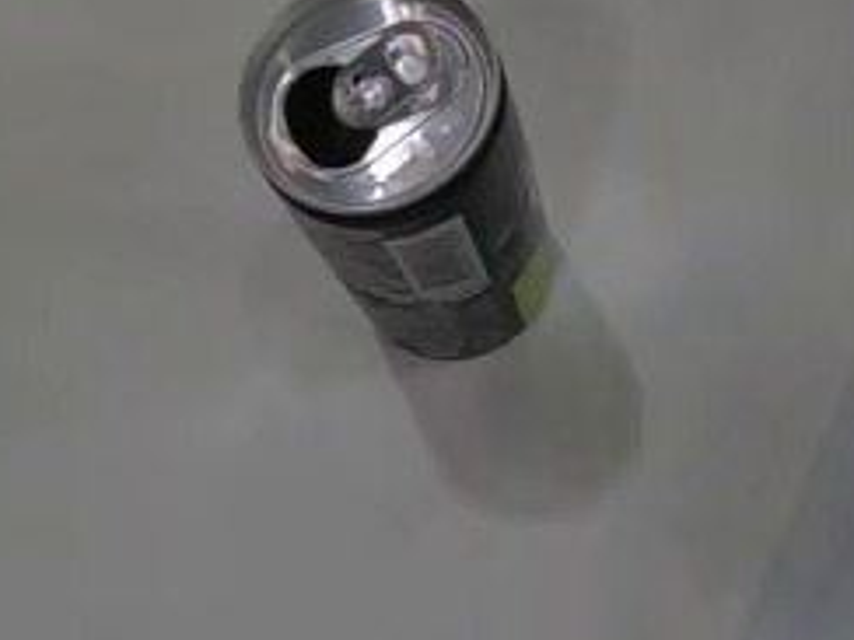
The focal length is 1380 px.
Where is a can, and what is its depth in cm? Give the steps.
Position in the image: (400, 138)
Opposite edges: (298, 222), (517, 112)
Size in pixels = sqrt((517 - 298)^2 + (222 - 112)^2) = 245 px
Real size ≈ 4.9 cm
Depth = focal length * real size / size in pixels = 1380 * 4.9 / 245 = 27.6 cm
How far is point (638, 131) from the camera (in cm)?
36.6
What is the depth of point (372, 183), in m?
0.27
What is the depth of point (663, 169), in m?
0.36
